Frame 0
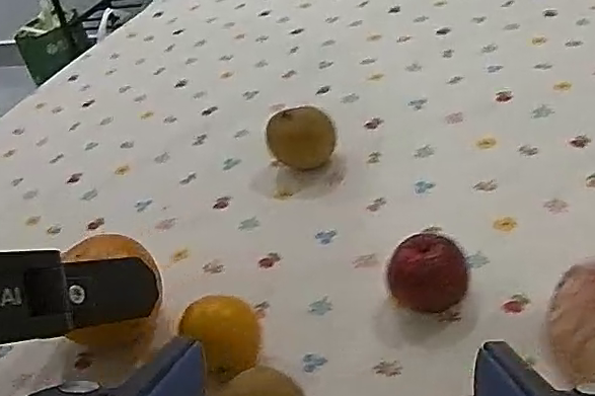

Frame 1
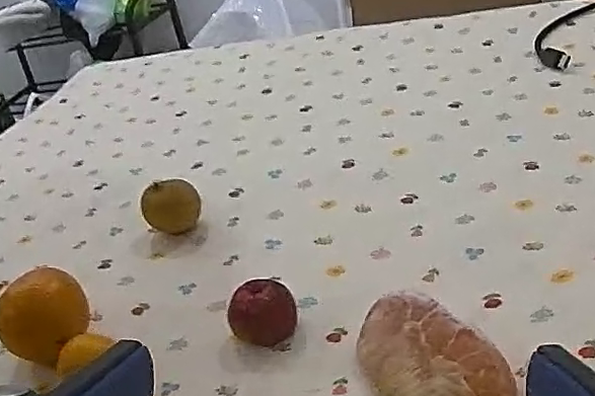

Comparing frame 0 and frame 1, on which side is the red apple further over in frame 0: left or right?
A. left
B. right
B
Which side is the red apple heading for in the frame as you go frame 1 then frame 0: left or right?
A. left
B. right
B
